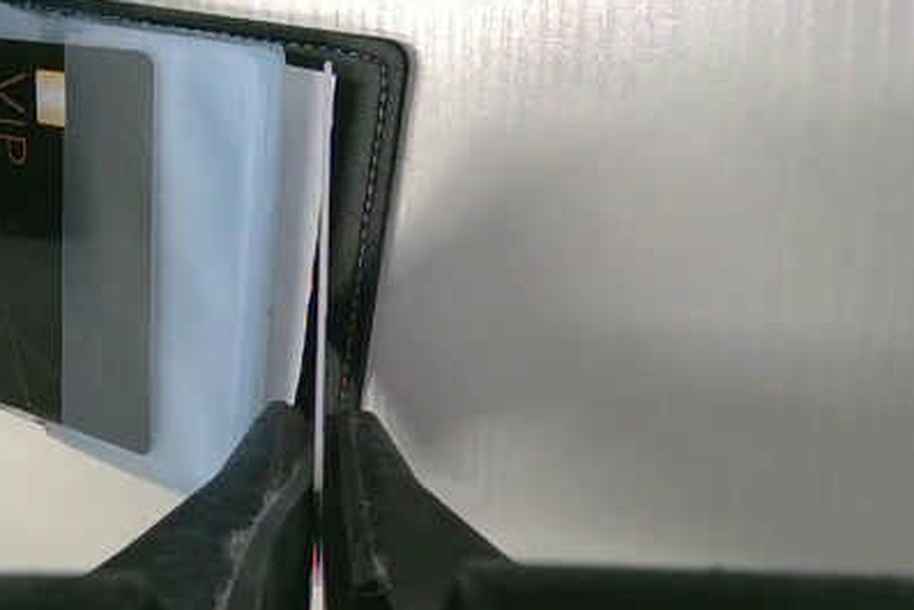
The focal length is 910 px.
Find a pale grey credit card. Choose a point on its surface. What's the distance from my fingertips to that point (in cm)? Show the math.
Where the fingertips would meet: pixel (319, 429), depth ~ 14.9 cm
Pale grey credit card: pixel (107, 81), depth ~ 18.8 cm
Ahead = object depth - fingertip depth = 18.8 - 14.9 = 3.9 cm
Right of the fingertips ~ -4.5 cm
Down from the fingertips ~ -6.7 cm
Straight-line distance = sqrt(ahead**2 + right**2 + down**2) = sqrt(3.9**2 + (-4.5)**2 + (-6.7)**2) = 9.0 cm
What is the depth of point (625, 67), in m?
0.156
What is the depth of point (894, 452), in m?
0.153
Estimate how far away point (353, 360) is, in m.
0.190
